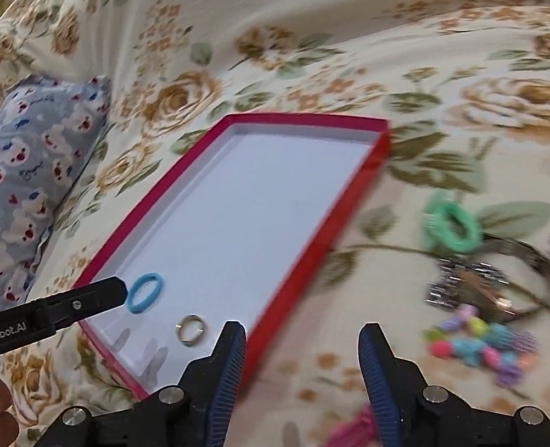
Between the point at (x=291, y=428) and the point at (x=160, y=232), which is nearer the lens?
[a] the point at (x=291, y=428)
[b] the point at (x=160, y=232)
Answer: a
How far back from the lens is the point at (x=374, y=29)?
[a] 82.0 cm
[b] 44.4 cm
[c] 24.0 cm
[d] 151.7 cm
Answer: b
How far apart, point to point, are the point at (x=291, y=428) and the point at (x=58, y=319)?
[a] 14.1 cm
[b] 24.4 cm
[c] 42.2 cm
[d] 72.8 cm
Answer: a
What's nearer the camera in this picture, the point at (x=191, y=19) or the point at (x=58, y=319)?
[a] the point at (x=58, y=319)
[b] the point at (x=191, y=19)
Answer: a
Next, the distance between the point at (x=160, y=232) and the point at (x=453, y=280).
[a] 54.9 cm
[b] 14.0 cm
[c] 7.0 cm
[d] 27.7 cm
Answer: d
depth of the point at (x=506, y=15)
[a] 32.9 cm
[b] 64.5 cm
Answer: a
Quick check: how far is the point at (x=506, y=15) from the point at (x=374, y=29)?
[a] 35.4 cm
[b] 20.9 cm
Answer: b
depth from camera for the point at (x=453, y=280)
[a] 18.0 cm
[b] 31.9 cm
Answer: a
